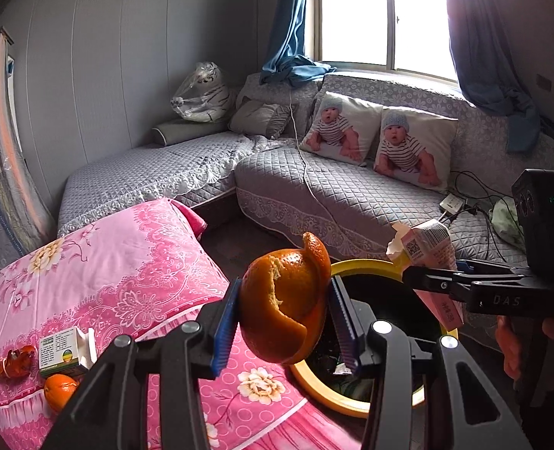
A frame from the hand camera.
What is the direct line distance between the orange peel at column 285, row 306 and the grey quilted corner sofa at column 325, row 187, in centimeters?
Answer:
I get 80.8 cm.
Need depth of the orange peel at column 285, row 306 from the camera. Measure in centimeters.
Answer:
It's about 10.1 cm away.
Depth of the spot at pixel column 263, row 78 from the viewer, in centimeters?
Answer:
Roughly 153.2 cm from the viewpoint.
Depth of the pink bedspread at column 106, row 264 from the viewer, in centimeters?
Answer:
I'd estimate 35.6 cm.
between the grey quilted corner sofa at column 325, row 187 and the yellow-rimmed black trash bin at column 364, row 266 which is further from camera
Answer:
Farther: the grey quilted corner sofa
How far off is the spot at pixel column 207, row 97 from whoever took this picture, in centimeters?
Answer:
The spot at pixel column 207, row 97 sits about 162.5 cm away.
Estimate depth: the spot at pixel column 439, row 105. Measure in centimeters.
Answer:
Approximately 91.4 cm.
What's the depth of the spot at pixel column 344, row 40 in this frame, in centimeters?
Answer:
I'd say 147.9 cm.
